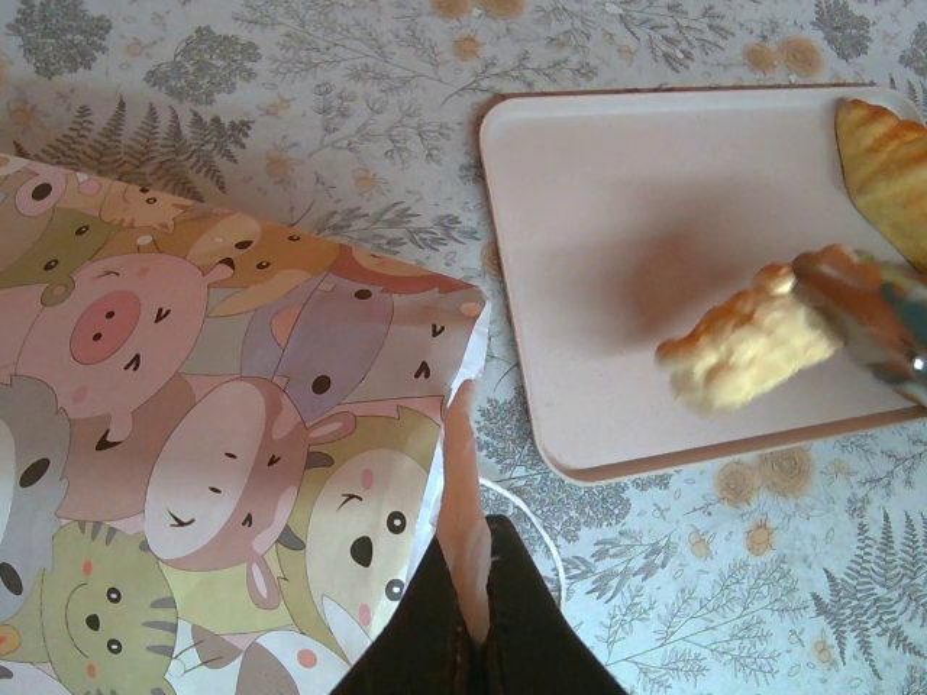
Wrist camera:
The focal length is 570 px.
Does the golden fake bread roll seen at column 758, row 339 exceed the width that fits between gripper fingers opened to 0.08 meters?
no
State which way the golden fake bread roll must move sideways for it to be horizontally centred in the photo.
left
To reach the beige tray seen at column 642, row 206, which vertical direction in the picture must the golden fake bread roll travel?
up
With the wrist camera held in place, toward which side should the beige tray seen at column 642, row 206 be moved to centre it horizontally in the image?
left
